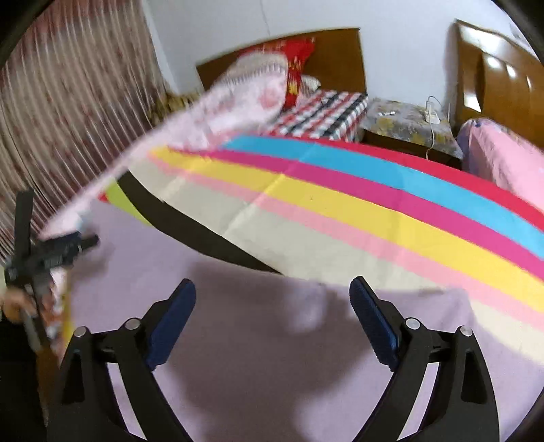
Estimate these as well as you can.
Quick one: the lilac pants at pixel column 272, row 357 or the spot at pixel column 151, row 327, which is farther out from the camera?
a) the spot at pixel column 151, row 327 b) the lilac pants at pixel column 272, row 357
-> b
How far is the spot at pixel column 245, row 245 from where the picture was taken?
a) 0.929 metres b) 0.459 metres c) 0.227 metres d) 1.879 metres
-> c
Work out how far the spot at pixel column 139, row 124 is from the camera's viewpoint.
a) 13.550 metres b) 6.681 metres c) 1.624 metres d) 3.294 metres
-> c
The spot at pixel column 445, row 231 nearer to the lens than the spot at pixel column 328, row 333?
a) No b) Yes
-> a
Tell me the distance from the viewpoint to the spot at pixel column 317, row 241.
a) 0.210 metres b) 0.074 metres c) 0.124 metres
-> a
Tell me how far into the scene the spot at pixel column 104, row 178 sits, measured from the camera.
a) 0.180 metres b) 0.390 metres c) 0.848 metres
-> c
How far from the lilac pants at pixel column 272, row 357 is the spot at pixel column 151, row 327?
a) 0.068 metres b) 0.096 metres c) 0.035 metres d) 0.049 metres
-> b
